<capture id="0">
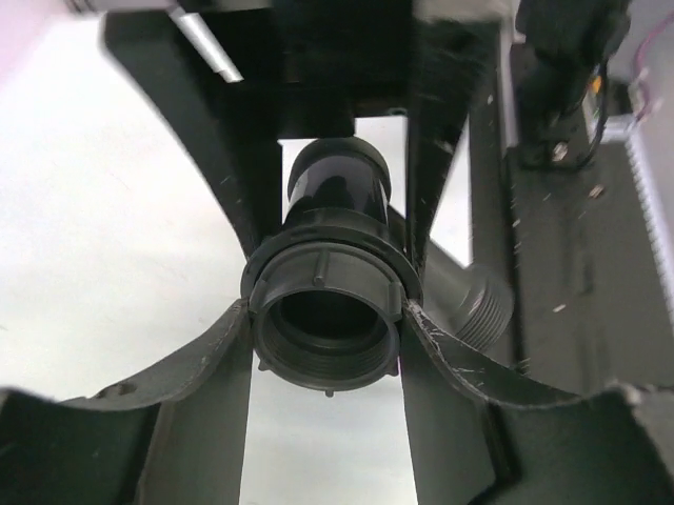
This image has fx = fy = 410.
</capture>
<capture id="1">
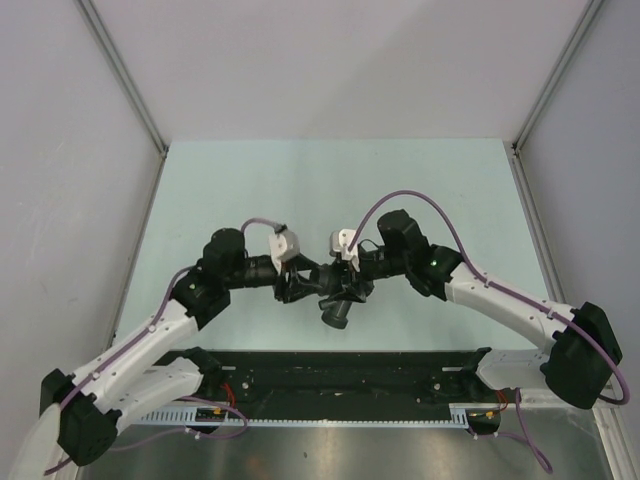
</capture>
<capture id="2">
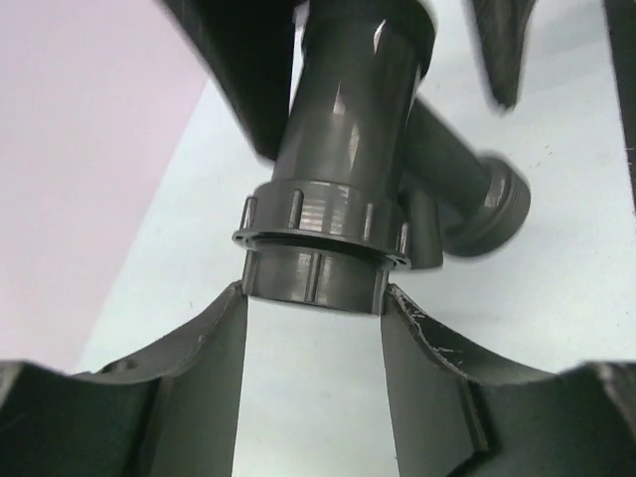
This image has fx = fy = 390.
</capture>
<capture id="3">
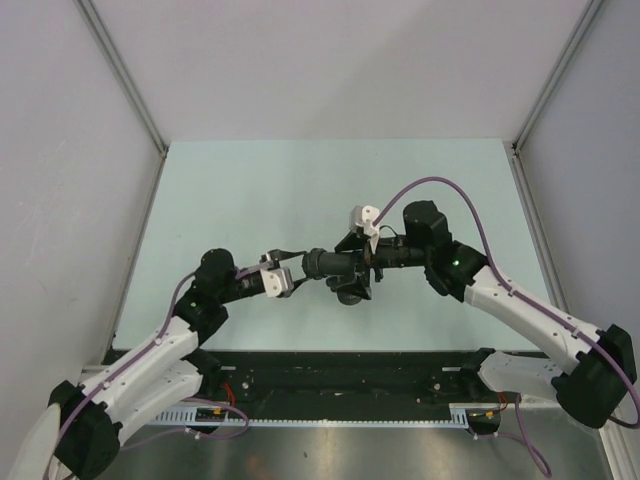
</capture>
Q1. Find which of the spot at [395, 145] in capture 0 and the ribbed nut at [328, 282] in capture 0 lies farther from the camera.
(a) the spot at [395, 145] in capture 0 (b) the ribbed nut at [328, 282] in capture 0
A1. a

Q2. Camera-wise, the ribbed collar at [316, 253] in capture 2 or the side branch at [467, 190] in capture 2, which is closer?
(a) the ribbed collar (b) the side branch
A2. a

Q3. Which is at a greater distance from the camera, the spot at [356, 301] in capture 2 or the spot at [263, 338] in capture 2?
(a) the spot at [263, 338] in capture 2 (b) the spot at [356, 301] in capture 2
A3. a

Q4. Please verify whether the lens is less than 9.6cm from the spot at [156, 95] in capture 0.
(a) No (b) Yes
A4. a

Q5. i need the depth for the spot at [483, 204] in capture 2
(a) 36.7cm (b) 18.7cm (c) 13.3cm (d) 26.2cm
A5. b

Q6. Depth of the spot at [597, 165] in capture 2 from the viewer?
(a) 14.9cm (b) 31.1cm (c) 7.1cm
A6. b

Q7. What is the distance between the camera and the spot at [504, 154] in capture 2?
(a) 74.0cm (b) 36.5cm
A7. b

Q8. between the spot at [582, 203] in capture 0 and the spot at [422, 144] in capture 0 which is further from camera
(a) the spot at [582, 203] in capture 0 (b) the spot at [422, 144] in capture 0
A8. a

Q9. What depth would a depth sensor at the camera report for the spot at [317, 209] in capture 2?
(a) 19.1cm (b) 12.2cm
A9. b

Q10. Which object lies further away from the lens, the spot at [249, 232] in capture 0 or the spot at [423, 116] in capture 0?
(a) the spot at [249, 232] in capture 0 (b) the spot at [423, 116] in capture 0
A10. a

